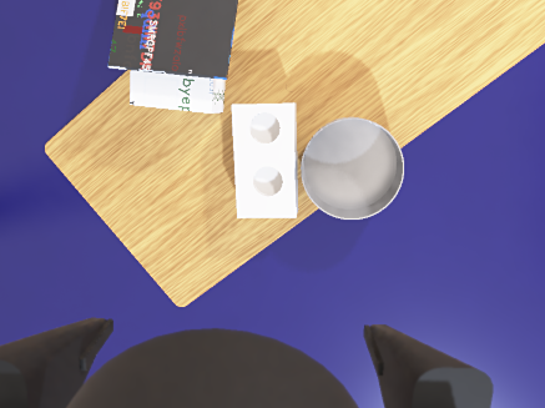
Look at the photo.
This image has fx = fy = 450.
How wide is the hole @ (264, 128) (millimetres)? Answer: 25 millimetres
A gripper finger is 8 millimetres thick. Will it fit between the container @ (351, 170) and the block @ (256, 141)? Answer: No
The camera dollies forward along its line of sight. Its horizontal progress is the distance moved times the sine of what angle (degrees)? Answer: 14°
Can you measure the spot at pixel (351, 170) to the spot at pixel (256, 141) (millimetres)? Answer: 87 millimetres
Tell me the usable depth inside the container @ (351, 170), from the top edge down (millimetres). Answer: 30 millimetres
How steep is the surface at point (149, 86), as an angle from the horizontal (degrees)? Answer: 0°
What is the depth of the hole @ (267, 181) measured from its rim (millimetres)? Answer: 8 millimetres
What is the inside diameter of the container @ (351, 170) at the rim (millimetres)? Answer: 81 millimetres
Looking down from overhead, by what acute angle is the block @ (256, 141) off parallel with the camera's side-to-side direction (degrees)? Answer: 88°
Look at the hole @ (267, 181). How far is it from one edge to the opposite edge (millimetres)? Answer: 25 millimetres
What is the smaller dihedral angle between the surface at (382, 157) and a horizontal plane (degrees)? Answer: 0°
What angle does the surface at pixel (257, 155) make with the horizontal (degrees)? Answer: 0°
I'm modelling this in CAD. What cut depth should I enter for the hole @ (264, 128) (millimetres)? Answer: 8 millimetres
